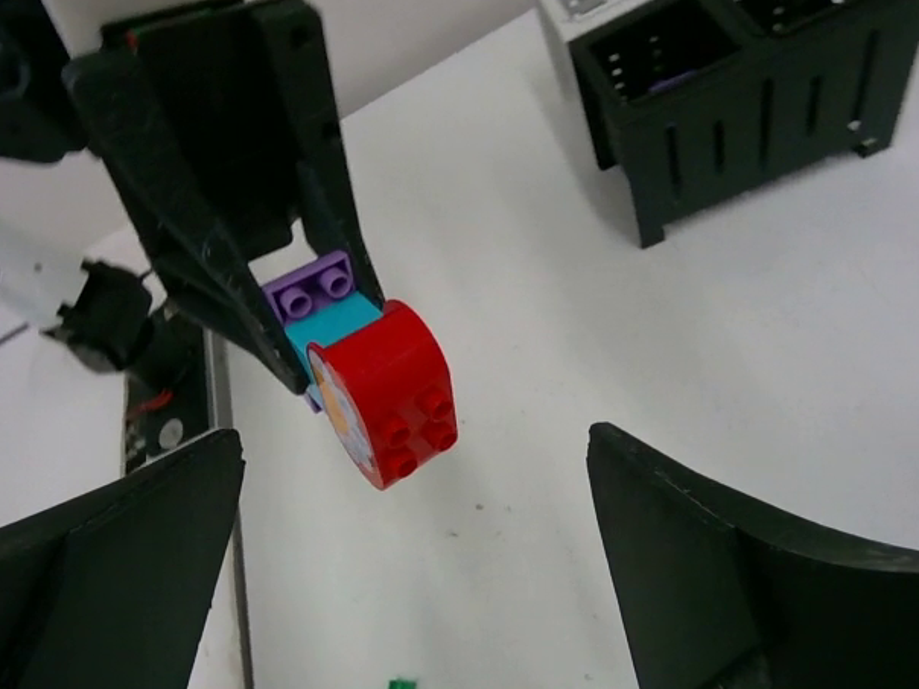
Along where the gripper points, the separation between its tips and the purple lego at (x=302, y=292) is 0.072 m.
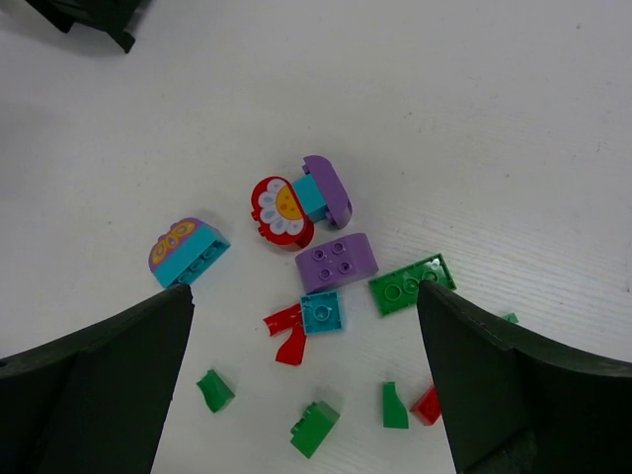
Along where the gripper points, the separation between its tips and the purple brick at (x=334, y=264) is 0.099 m.
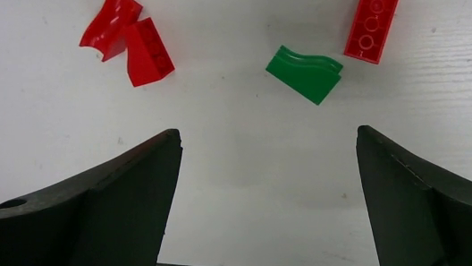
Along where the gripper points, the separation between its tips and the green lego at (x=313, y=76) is 0.030 m.
